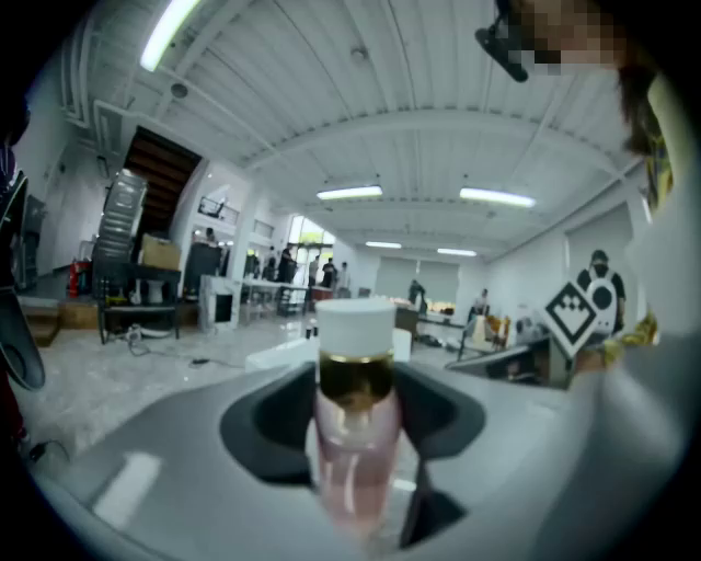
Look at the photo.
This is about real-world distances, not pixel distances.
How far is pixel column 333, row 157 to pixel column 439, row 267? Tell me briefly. Around 4.84 m, point to point.
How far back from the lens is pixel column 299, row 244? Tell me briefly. Approximately 6.39 m.
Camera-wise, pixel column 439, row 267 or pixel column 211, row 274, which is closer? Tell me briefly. Pixel column 211, row 274.
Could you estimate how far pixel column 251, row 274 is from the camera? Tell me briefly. Around 2.93 m.
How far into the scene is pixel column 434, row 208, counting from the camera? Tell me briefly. 2.80 m or so.
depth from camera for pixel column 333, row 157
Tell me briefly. Approximately 2.16 m.
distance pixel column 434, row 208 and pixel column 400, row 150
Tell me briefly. About 1.38 m apart.
